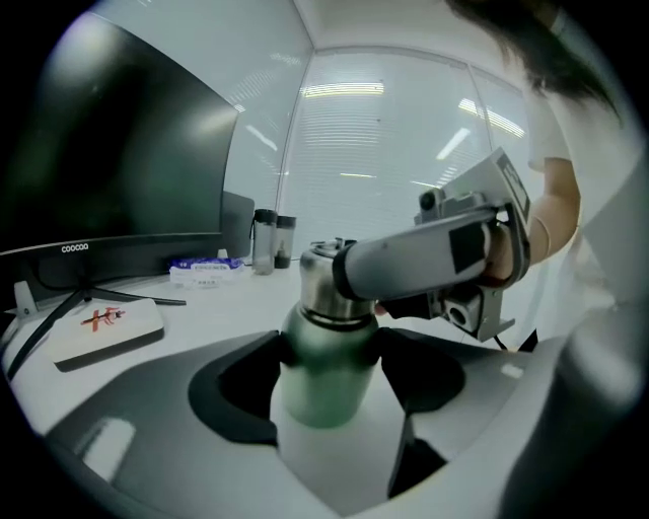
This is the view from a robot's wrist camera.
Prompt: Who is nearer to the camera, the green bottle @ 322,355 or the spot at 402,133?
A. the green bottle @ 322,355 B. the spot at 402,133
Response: A.

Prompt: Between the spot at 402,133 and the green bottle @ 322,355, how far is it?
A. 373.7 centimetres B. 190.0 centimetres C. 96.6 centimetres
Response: C.

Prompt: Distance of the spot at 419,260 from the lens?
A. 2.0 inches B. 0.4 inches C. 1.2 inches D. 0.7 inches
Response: A.

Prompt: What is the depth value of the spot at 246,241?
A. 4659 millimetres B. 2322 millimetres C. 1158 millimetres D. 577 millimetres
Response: D.

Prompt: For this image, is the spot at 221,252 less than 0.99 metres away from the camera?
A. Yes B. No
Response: A.

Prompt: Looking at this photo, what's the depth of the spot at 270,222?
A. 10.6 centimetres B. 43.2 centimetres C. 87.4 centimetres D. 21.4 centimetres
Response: B.

